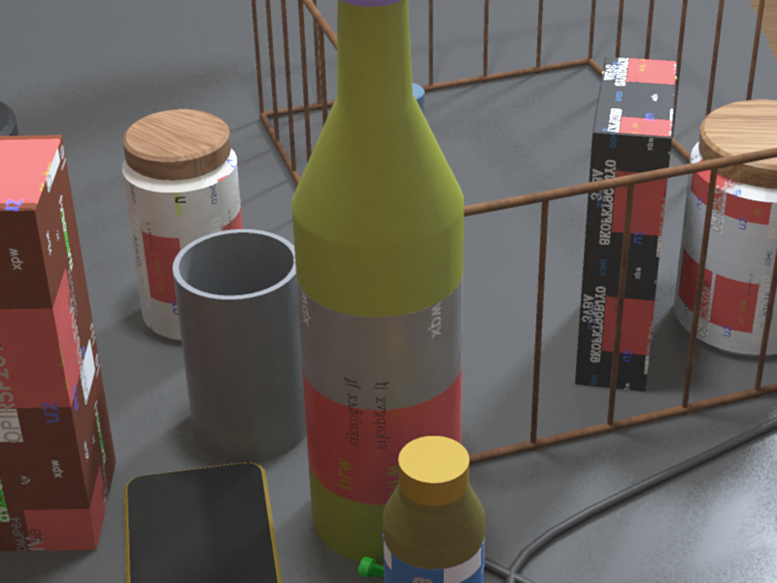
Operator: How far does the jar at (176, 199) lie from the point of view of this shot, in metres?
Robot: 0.804 m
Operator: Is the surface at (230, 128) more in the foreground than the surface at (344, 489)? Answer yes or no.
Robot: No
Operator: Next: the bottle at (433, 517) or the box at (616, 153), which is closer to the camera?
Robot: The bottle
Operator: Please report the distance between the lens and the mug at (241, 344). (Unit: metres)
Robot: 0.732 m
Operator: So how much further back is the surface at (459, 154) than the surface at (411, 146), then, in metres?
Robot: 0.447 m
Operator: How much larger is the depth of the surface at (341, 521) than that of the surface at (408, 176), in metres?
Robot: 0.100 m
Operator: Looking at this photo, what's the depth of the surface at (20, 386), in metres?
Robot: 0.665 m
